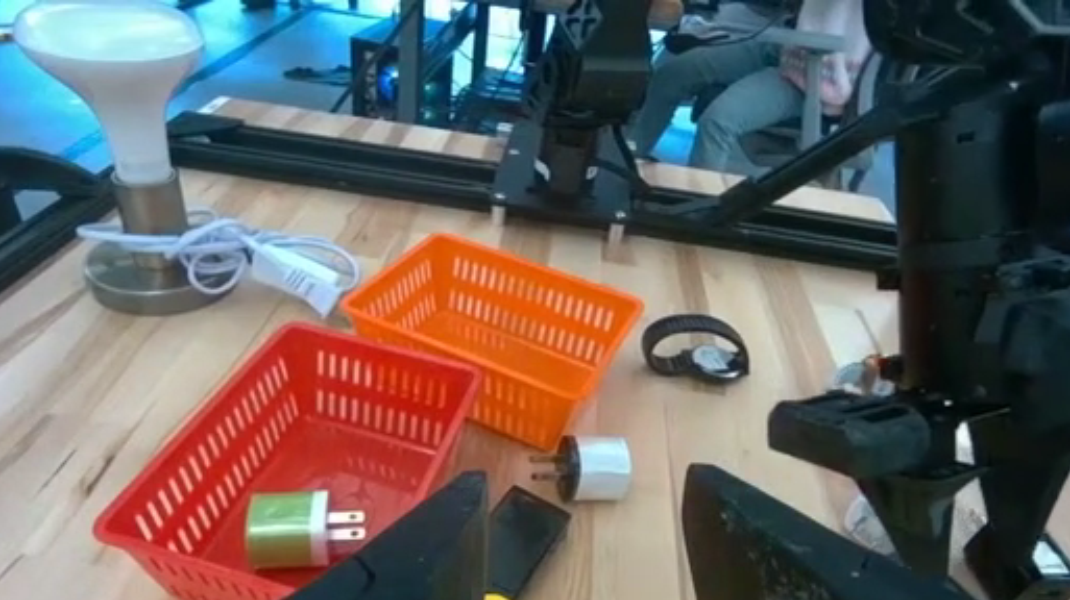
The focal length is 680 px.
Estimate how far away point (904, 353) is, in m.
0.30
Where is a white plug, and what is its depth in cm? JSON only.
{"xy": [595, 469], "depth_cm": 35.2}
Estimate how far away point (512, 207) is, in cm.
59.3
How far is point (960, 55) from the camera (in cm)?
24.2
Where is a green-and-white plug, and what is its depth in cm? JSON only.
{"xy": [288, 528], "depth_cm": 29.6}
